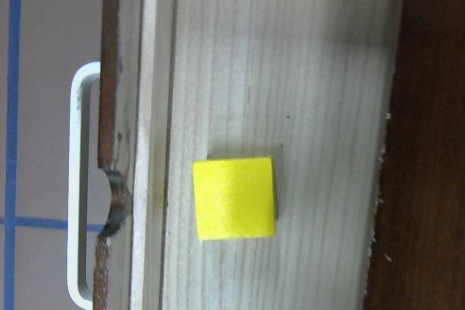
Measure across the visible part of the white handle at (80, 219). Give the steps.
True size ≈ 15.8 cm
Opposite edges: (78, 305), (85, 64)
Size in the image = √((85 − 78)² + (305 − 64)²) = 241 px
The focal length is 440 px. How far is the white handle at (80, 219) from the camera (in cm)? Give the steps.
Depth = focal length × true size ÷ size in the image = 440 × 15.8 ÷ 241 = 28.8 cm
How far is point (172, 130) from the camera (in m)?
0.31
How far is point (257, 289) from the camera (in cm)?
33.2
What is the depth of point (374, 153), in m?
0.32
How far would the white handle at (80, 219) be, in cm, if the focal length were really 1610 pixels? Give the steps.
Depth = focal length × true size ÷ size in the image = 1610 × 15.8 ÷ 241 = 105.6 cm
